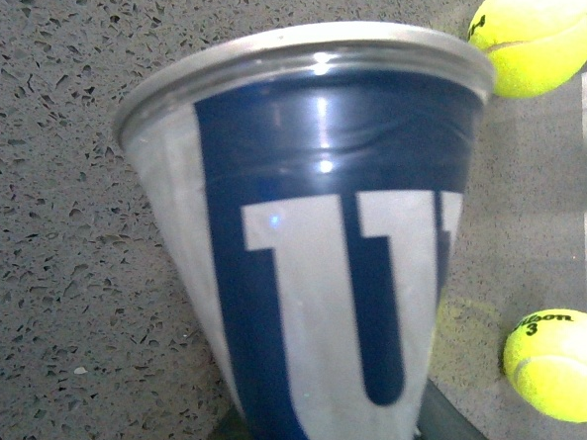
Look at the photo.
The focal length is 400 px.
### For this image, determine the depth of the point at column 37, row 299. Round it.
10 cm

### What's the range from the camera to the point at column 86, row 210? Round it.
11 cm

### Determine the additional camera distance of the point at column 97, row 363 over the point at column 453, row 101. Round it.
5 cm

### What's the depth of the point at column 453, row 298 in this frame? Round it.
23 cm

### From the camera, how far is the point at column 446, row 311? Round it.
22 cm

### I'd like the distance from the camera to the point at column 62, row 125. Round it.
11 cm

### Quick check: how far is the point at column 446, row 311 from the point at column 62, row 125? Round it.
21 cm

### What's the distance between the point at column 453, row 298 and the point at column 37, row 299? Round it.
21 cm

